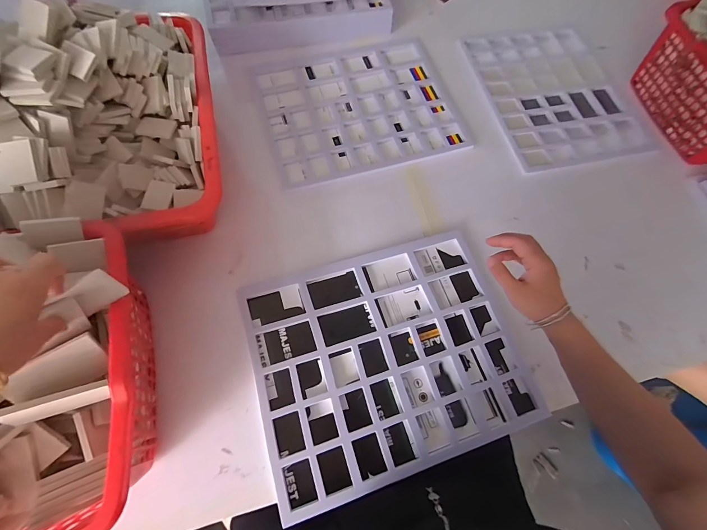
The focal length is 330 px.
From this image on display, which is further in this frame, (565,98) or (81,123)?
(565,98)

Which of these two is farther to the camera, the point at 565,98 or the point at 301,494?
the point at 565,98

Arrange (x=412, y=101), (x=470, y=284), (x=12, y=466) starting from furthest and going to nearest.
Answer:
(x=412, y=101), (x=470, y=284), (x=12, y=466)

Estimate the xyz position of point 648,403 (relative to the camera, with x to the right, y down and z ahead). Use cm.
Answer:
(32.6, 15.3, 36.3)

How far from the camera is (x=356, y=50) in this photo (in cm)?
79.4

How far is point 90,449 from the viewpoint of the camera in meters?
0.37

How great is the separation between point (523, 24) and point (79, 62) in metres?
0.98

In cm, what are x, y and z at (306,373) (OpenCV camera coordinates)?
(-7.6, 17.5, 53.1)

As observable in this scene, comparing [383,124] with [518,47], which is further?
[518,47]

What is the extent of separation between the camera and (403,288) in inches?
23.30

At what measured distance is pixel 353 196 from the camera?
65.3 centimetres

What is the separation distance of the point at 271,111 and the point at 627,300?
797 mm

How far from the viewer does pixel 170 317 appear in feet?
1.79

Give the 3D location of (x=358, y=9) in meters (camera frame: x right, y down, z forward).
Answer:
(0.011, -0.597, 0.771)

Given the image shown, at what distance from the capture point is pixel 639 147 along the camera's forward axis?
773 millimetres

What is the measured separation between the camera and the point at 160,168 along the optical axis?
54.7 centimetres

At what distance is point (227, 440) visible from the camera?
1.615 ft

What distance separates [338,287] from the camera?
1.933 ft

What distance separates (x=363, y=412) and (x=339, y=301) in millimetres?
181

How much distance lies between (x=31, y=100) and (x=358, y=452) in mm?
648

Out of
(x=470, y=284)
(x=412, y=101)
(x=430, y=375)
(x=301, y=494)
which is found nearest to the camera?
(x=301, y=494)

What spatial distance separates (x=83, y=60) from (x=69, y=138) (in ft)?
0.35

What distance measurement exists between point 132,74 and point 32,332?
431 millimetres
